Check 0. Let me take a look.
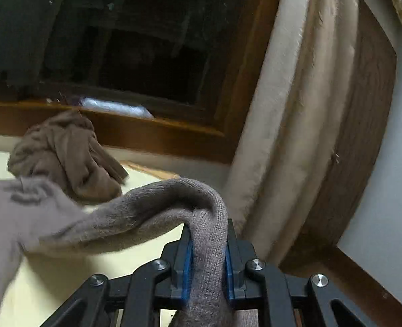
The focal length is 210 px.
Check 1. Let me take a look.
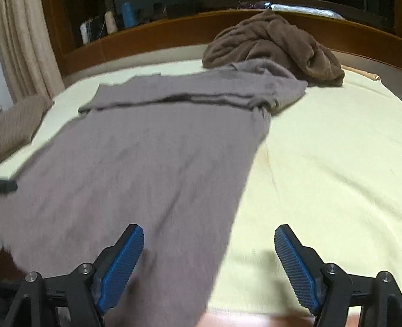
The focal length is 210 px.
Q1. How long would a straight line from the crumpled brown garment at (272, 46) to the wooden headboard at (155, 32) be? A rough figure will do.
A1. It's about 44 centimeters.

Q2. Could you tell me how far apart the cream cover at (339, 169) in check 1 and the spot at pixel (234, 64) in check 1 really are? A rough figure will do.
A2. About 32 centimeters apart.

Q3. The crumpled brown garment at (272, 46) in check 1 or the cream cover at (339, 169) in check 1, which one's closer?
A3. The cream cover is the nearer one.

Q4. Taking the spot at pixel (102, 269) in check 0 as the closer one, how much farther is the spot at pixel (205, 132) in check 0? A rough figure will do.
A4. Something like 46 centimeters.

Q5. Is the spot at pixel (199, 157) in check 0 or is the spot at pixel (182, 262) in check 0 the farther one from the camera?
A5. The spot at pixel (199, 157) in check 0 is deeper.

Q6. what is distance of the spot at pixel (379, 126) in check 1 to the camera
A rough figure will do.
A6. I'd say 23 centimeters.

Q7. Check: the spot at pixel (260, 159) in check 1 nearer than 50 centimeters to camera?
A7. Yes.

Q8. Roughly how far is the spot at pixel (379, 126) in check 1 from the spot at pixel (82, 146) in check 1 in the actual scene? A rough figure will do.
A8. Best guess: 46 centimeters.

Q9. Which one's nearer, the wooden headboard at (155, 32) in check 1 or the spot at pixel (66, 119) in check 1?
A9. The spot at pixel (66, 119) in check 1, by the look of it.

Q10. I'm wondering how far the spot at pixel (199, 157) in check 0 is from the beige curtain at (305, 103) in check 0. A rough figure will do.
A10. 43 centimeters

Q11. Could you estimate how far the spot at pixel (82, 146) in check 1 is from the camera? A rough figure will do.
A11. Around 27 centimeters.

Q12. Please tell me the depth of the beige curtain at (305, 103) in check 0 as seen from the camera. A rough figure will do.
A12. It's roughly 64 centimeters from the lens.

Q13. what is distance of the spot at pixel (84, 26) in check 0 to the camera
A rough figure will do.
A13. 55 centimeters.

